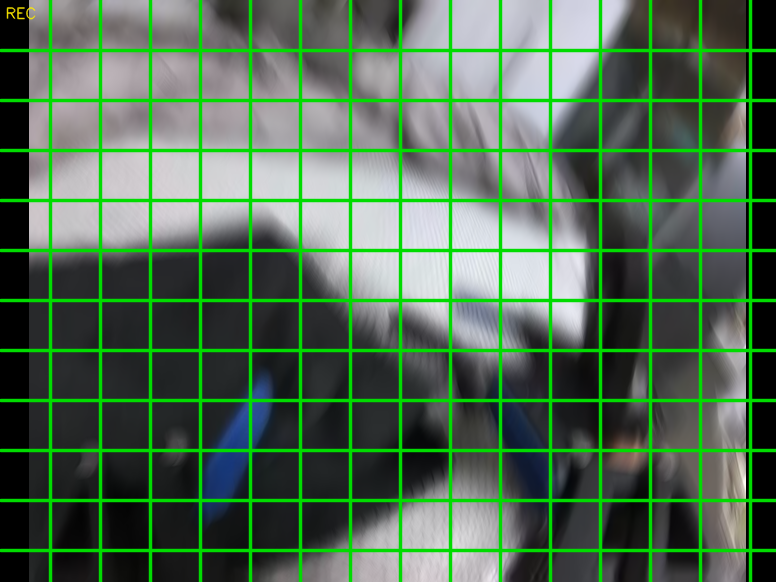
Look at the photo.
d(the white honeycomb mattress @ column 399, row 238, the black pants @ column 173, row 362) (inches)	14.8
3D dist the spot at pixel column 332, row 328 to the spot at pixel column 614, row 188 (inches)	87.8
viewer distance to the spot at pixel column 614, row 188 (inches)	68.5
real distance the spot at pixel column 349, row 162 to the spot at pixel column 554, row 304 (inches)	19.9
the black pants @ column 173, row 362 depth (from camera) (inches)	8.7
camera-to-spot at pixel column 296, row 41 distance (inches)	23.6
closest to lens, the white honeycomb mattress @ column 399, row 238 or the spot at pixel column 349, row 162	white honeycomb mattress @ column 399, row 238
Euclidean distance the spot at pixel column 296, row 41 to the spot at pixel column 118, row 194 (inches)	21.9
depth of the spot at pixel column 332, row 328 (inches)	12.2
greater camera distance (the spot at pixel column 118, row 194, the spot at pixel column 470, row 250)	spot at pixel column 470, row 250
